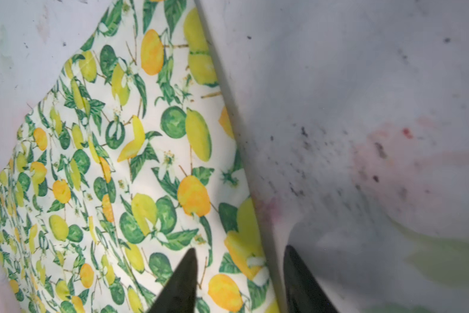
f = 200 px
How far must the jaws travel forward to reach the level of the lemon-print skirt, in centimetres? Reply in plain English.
About 5.7 centimetres along the axis.
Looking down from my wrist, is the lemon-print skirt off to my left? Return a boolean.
True
